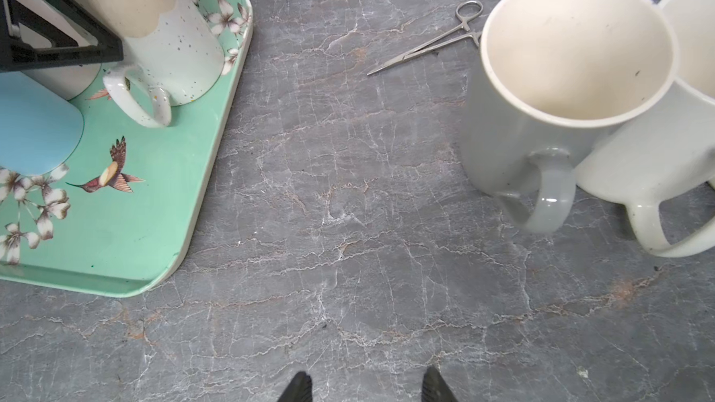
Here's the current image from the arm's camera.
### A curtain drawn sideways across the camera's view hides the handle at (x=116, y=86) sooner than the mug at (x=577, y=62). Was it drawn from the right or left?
left

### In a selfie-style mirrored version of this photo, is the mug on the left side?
yes

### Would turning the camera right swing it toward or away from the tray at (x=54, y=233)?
away from

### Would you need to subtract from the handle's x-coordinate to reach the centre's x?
no

